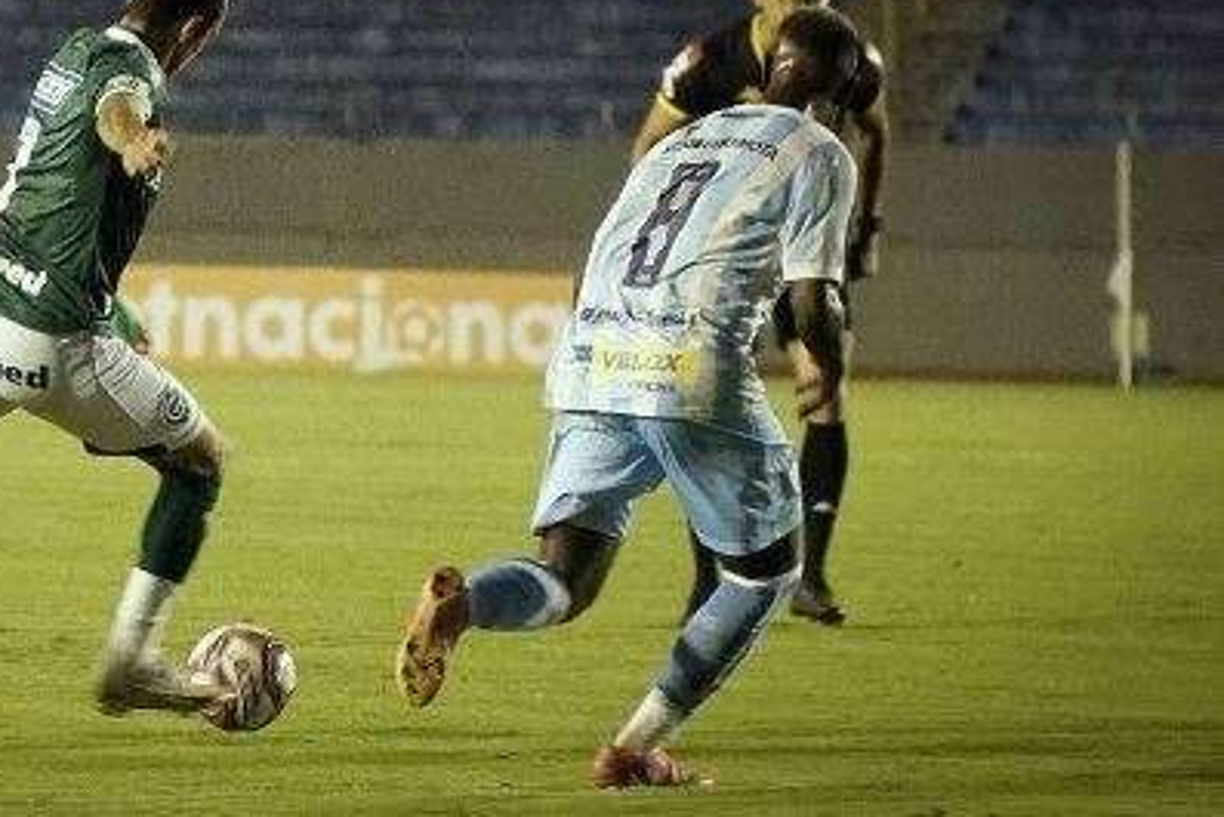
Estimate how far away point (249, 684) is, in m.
19.75
